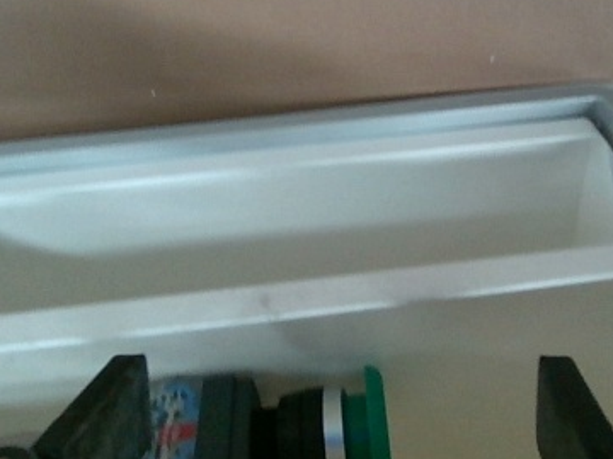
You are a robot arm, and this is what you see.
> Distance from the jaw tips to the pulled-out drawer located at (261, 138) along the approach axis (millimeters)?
Roughly 75 mm ahead of the tips.
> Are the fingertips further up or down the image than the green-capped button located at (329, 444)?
The fingertips are further up in the image.
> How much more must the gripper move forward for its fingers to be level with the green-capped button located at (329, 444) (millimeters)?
About 13 mm, forward only.
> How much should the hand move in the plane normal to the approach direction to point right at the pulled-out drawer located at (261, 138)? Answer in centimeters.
Move the gripper 3.4 cm to the left and 5.8 cm up.
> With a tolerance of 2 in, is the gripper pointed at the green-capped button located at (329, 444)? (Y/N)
Y.
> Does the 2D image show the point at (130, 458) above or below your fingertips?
In the 2D image, the point at (130, 458) is below the fingertips.
